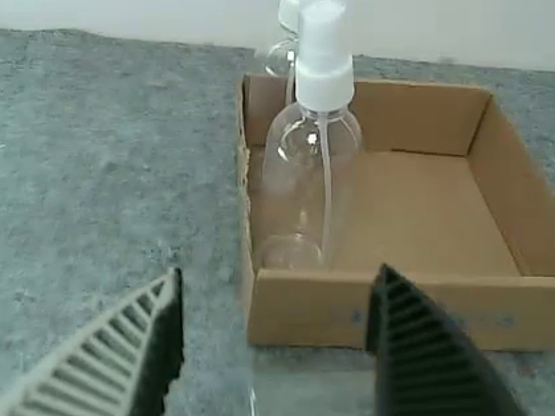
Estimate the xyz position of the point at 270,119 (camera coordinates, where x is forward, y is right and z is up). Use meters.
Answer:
(0.377, -0.004, 0.056)

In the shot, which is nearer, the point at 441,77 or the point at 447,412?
the point at 447,412

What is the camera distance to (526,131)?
0.45 m

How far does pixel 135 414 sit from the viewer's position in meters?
0.09

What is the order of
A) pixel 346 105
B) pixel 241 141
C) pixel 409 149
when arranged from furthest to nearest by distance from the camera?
pixel 409 149
pixel 241 141
pixel 346 105

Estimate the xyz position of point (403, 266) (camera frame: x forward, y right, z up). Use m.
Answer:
(0.335, 0.069, -0.032)

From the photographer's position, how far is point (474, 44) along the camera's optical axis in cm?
51.0

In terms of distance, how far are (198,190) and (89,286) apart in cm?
9.2

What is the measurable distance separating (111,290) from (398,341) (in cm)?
22.1

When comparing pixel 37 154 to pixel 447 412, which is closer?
pixel 447 412

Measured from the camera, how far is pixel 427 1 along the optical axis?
1.574ft

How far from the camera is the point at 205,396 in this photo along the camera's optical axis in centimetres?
26.6

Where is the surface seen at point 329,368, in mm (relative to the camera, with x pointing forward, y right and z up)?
(285, 24, -75)

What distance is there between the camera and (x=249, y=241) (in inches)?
10.41

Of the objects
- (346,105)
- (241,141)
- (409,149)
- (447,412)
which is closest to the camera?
(447,412)

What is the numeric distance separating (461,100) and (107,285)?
241 millimetres

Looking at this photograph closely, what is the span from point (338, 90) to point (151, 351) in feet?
0.53

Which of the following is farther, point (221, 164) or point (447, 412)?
point (221, 164)

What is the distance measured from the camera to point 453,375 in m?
0.10

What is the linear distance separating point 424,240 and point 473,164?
80mm

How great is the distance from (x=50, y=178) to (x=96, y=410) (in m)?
0.29

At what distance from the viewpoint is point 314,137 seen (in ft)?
0.84

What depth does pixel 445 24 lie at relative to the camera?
1.624 ft
